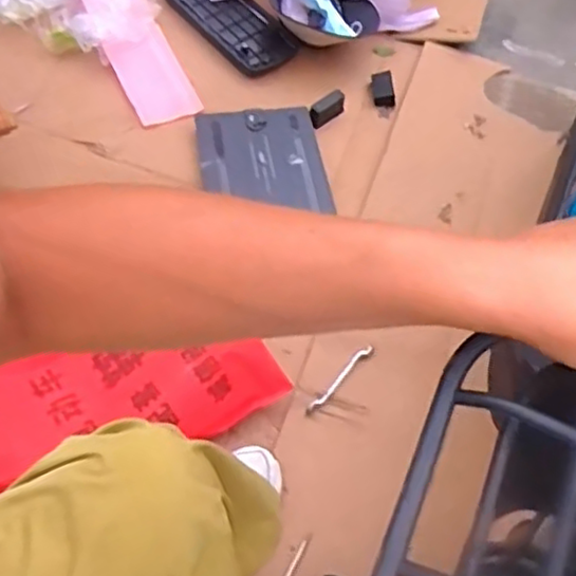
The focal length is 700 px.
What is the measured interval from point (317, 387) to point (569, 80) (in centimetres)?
90.5

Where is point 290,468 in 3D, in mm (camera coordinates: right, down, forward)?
(4, 233, 977)

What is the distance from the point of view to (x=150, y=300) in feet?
1.028

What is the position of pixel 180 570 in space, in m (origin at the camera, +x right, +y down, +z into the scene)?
(-0.066, 0.171, 0.471)

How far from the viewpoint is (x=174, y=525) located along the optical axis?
0.467 metres

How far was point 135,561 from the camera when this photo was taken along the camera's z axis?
0.454m

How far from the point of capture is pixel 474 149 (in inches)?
52.46

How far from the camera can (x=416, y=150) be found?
1.353m

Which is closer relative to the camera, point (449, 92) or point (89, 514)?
point (89, 514)

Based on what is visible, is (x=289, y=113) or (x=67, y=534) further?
(x=289, y=113)

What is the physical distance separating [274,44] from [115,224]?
1.165 metres

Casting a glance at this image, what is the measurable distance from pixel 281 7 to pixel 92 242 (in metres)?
1.235

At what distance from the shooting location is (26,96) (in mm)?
1302

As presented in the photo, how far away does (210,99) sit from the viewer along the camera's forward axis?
1329 mm

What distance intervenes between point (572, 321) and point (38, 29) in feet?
4.422

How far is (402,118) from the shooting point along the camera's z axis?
4.490 feet

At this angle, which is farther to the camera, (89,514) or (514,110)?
(514,110)

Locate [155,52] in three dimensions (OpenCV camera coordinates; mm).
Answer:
(-268, -476, 1363)

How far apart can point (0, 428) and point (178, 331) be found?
0.688m

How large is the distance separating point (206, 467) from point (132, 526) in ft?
0.198

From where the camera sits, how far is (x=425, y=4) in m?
1.521

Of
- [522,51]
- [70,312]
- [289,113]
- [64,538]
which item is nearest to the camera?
[70,312]

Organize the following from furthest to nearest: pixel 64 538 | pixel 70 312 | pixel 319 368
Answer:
pixel 319 368 > pixel 64 538 > pixel 70 312
